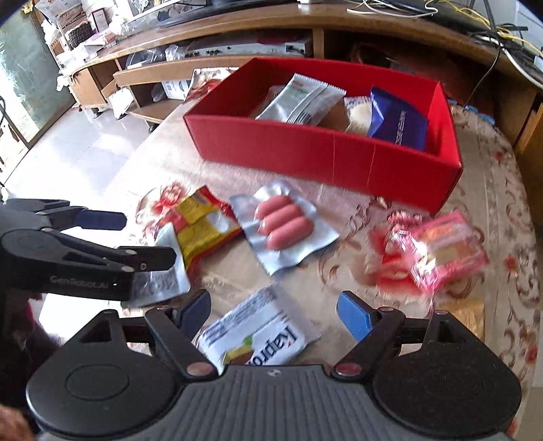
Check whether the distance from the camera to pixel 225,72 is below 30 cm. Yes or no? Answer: No.
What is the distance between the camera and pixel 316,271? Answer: Maybe 20.9 cm.
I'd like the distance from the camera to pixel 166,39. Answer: Looks like 38.1 cm.
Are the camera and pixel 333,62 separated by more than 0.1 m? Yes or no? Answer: Yes.
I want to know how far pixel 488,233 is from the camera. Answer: 19.4 cm.
